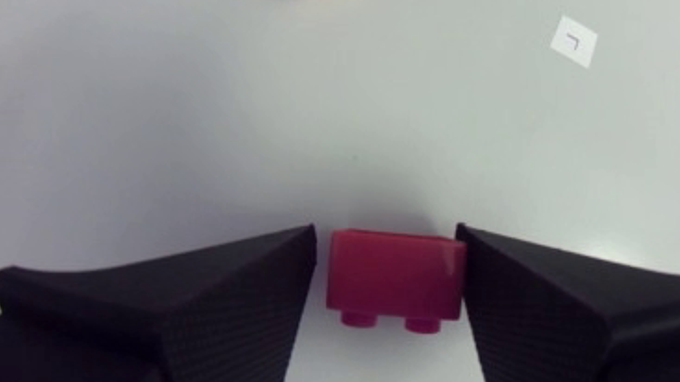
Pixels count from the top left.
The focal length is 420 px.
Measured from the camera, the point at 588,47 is 12.4 cm away.
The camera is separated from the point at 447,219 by 12.6 cm.
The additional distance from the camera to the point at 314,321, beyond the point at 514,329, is 4.8 cm.
